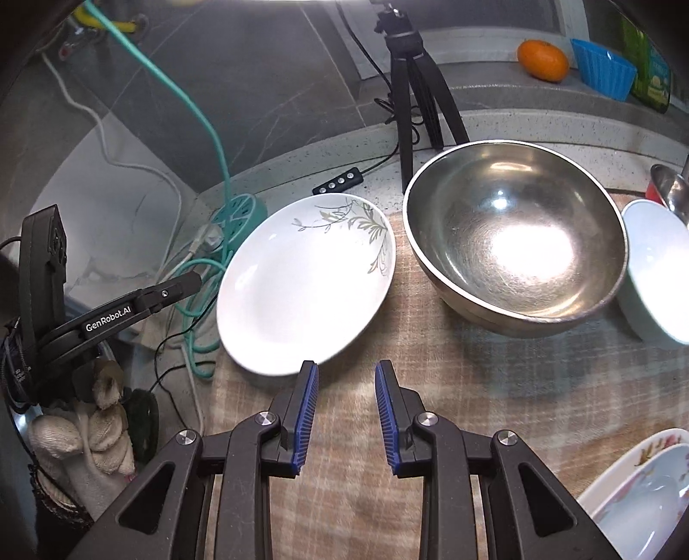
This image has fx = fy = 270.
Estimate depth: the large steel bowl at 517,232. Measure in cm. 16.0
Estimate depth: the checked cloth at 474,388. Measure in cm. 15.3
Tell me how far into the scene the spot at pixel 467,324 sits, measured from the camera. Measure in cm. 17.4
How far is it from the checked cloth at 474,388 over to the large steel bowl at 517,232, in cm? 11.5
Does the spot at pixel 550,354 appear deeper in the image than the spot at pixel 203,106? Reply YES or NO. NO.
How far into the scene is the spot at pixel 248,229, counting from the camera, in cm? 34.9
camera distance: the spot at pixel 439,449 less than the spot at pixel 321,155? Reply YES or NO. YES.
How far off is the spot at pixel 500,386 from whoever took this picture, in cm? 14.7
